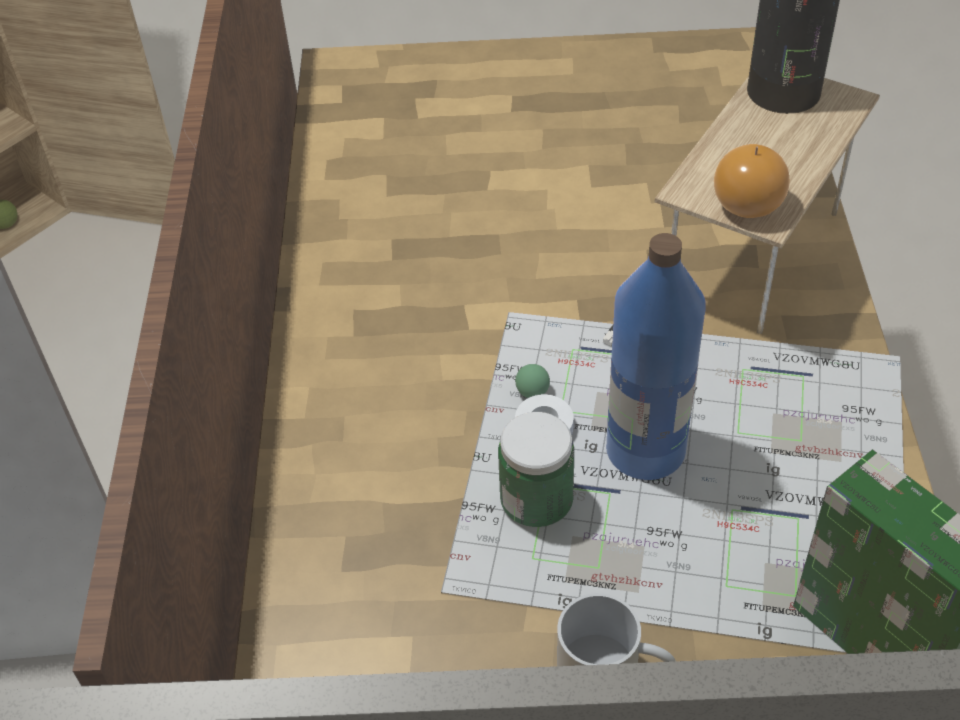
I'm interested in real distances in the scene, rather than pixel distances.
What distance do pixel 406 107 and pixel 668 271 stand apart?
2.494 feet

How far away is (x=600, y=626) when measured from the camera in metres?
1.255

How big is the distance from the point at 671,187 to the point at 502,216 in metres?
0.303

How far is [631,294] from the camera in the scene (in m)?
1.221

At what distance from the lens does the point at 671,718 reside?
61.3cm

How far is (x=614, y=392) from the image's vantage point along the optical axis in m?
1.321

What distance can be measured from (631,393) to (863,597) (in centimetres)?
29.6

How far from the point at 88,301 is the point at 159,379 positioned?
1893mm

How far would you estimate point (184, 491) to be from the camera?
3.884 feet

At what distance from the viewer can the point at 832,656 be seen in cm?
61.1

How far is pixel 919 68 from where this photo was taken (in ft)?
10.980

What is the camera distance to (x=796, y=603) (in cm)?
127.3

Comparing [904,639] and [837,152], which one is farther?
[837,152]

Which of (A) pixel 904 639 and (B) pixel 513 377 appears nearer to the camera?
(A) pixel 904 639

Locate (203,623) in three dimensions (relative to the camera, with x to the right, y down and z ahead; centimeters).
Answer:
(-26.7, 25.4, 123.5)

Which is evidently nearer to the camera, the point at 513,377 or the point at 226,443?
the point at 226,443

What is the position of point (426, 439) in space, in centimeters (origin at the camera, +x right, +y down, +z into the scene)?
(-6.0, 9.0, 144.2)
